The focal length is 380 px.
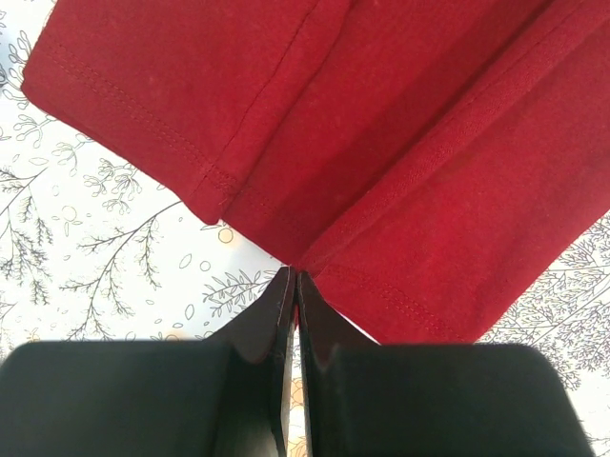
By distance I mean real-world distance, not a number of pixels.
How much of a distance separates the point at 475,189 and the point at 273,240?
10.1 centimetres

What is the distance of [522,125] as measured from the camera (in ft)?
0.54

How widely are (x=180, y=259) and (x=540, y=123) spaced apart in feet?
0.62

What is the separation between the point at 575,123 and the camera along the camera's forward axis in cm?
16.1

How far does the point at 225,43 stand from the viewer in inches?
6.49

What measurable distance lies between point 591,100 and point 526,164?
1.36 inches

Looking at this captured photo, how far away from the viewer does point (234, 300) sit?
0.692ft

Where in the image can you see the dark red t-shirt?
[381, 143]

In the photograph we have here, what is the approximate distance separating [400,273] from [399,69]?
9.6 cm

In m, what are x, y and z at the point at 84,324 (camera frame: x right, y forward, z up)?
(-0.131, 0.228, -0.057)

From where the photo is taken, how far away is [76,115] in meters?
0.18

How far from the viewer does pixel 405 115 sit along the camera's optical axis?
6.70 inches

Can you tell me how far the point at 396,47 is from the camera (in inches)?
6.36

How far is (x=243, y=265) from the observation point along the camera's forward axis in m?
0.20

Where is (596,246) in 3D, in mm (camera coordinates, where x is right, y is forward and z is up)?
(145, 180, -7)

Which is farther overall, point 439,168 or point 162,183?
point 162,183

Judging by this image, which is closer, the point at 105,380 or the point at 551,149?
the point at 105,380

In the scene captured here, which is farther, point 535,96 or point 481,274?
point 481,274
